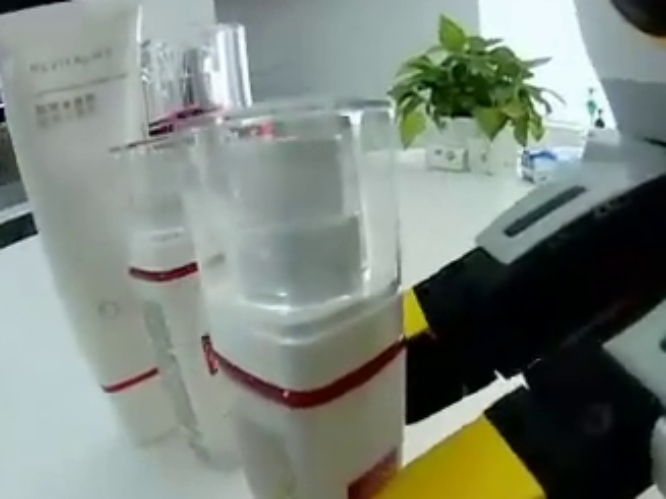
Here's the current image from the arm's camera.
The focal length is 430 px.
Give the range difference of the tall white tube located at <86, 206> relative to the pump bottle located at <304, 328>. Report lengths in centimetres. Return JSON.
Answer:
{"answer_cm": 7.2}
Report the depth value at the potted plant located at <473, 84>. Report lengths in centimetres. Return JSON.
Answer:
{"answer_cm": 88.9}
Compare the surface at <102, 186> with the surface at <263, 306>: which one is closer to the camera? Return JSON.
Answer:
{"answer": "surface at <263, 306>"}
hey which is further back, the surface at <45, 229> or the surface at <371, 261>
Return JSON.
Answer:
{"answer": "surface at <45, 229>"}
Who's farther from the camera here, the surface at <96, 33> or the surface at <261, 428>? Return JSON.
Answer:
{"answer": "surface at <96, 33>"}
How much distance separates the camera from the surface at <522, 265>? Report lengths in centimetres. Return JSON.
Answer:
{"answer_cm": 9.4}
